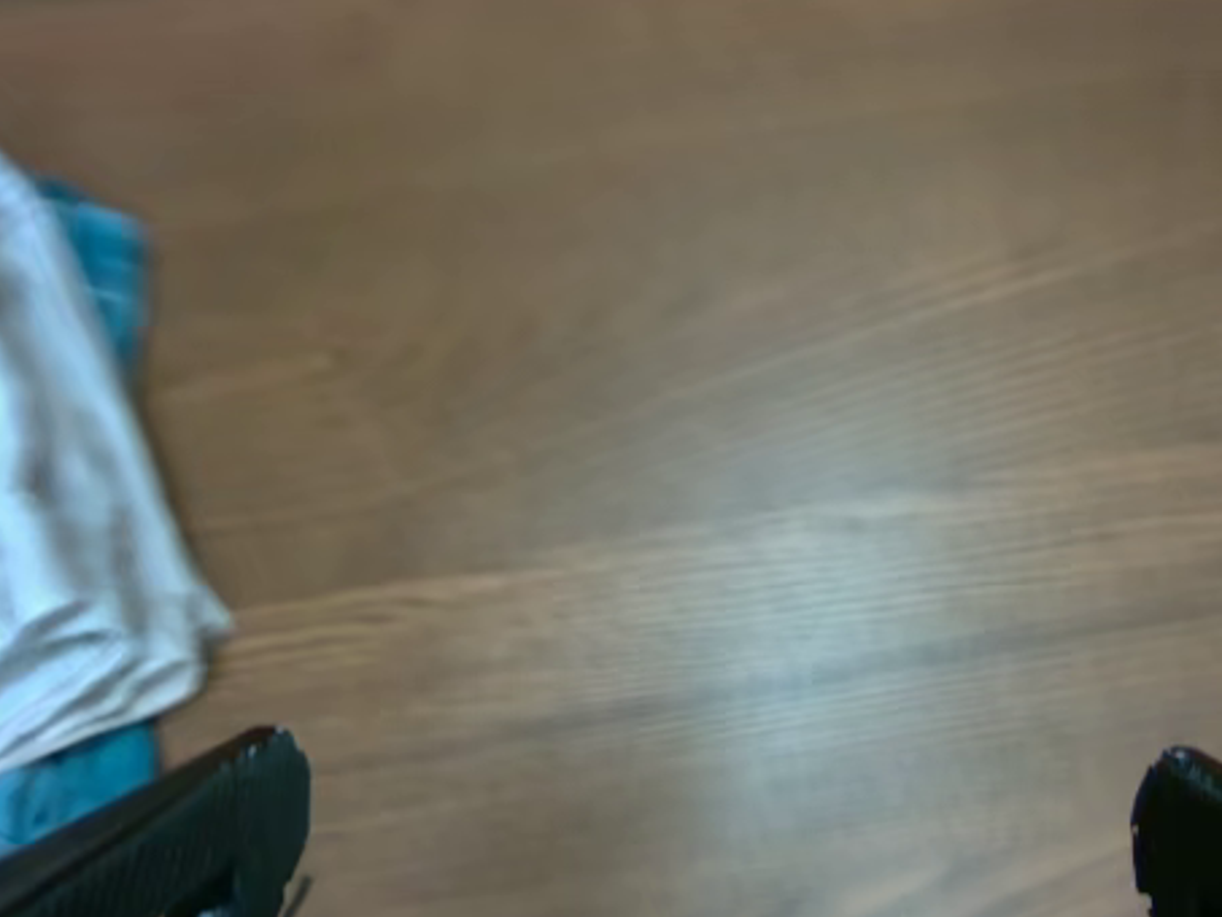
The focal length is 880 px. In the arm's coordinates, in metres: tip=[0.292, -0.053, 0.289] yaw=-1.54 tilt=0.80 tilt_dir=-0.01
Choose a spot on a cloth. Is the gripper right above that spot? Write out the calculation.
Cloth: at (44, 616)
Where the gripper would land: (691, 782)
Offset right in the picture ≈ -0.226 m
Offset up in the picture ≈ 0.051 m
Picture right, in the arm's axes = (cos(yaw), sin(yaw)) = (cos(-1.54), sin(-1.54)) = (0.031, -1.000)
Picture up, in the arm's axes = (-sin(yaw), cos(yaw)) = (1.000, 0.031)
Move = offset right × picture right + offset up × picture up = -0.226 × (0.031, -1.000) + 0.051 × (1.000, 0.031) = (0.044, 0.228) m
Target = tip + move = (0.292, -0.053) + (0.044, 0.228) = (0.336, 0.175) m
Distance to move = √(0.044² + 0.228²) = 0.232 m
Lined up (within 0.02 m)? 0.232 ≥ 0.02, so no
